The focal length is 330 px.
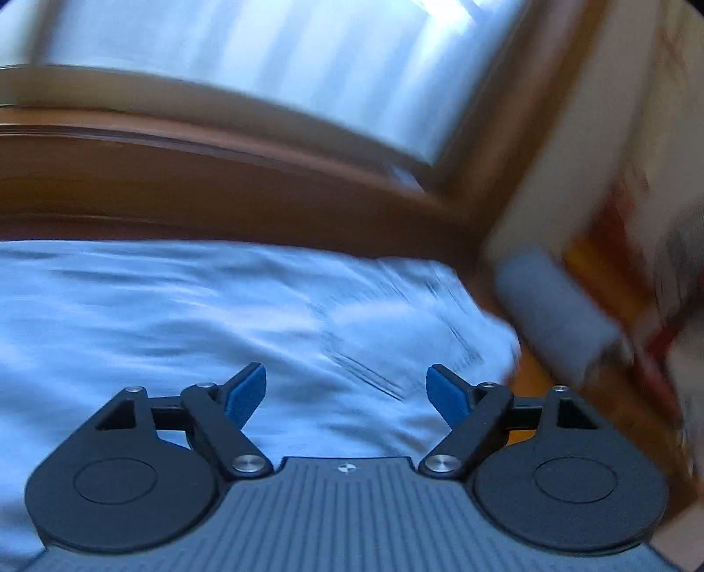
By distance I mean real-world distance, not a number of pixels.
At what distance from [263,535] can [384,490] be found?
2.2 centimetres

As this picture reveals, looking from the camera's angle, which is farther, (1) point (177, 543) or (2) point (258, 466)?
(2) point (258, 466)

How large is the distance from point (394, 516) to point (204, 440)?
4.5 centimetres

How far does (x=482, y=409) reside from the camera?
0.077 m

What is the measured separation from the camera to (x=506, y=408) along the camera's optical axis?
0.078m

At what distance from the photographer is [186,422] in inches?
3.00

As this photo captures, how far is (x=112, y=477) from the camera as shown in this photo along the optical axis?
4.1 cm

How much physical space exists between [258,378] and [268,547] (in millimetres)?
83

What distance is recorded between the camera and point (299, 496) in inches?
1.79

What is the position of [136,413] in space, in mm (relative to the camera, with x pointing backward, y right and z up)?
(-64, -54, -31)

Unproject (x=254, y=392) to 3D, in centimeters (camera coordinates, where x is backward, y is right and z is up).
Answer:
(-10.9, -3.5, -3.8)

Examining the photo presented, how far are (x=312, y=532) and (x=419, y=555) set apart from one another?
0.016 meters

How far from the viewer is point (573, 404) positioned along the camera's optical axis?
0.072m

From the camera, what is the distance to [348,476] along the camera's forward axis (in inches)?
2.01

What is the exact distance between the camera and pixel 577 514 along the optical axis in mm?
34

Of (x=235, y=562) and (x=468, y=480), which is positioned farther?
(x=468, y=480)
